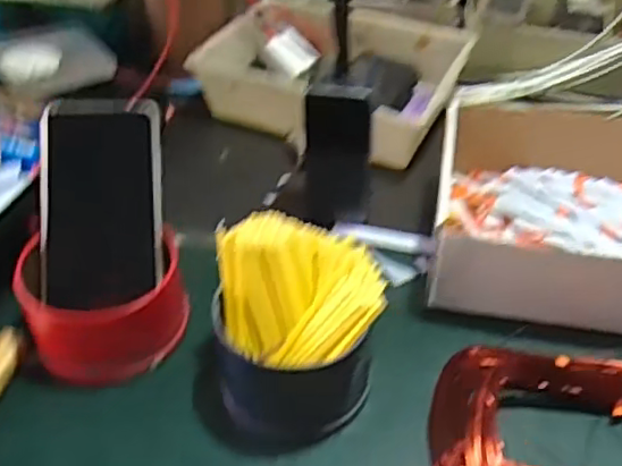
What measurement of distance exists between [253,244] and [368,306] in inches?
3.20

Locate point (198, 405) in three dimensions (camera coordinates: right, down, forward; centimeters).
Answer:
(-7.4, 11.3, 46.1)

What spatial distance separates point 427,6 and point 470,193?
340 millimetres

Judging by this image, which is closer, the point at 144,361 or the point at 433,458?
the point at 433,458

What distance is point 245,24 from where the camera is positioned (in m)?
0.751

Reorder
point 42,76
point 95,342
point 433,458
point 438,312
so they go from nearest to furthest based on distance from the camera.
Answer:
point 433,458 < point 95,342 < point 438,312 < point 42,76

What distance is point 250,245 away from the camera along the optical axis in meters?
0.432

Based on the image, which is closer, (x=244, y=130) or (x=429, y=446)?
(x=429, y=446)

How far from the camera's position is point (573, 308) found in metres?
0.474

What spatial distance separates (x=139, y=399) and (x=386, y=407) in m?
0.165

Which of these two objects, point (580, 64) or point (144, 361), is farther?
point (580, 64)

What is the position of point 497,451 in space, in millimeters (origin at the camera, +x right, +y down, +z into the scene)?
(108, 126, 394)

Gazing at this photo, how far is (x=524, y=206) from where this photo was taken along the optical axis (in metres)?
0.574

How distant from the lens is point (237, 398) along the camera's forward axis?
0.441m

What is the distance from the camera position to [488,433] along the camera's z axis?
405 millimetres

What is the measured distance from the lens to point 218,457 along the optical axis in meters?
0.433

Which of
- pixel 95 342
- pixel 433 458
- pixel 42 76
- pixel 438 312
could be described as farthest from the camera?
pixel 42 76

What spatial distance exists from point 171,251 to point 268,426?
136 mm

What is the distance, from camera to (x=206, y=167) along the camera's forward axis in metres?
0.668

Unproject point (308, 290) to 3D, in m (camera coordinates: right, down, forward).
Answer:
(-0.001, 0.037, 0.444)

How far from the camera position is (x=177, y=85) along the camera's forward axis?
734mm
